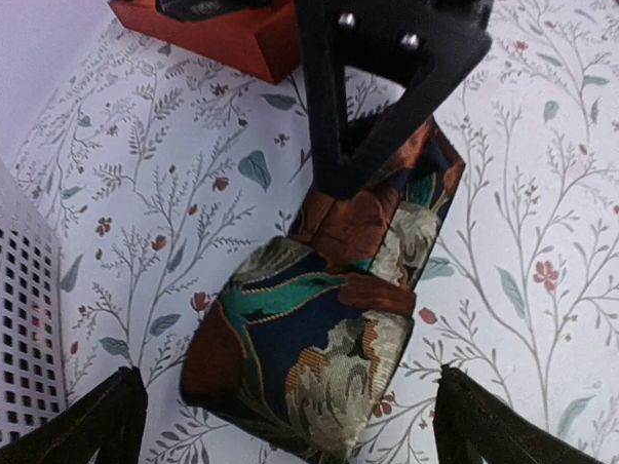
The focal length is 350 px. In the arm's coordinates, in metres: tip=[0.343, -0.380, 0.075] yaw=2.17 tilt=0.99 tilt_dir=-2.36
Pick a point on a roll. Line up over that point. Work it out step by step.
Roll: at (307, 348)
Going straight down, the gripper lands at: (289, 391)
Error right in the image ≈ 0.005 m
Error up in the image ≈ 0.013 m
Image right, in the arm's axes = (cos(yaw), sin(yaw)) = (cos(2.17), sin(2.17)) = (-0.564, 0.826)
Image up, in the arm's axes = (-sin(yaw), cos(yaw)) = (-0.826, -0.564)
Move = error right × image right + error up × image up = 0.005 × (-0.564, 0.826) + 0.013 × (-0.826, -0.564) = (-0.014, -0.003) m
New position = tip + move = (0.343, -0.380) + (-0.014, -0.003) = (0.329, -0.383) m
Length of the move = √((-0.014)² + (-0.003)²) = 0.014 m
Lined up before the move (within 0.02 m)? 0.014 < 0.02, so yes
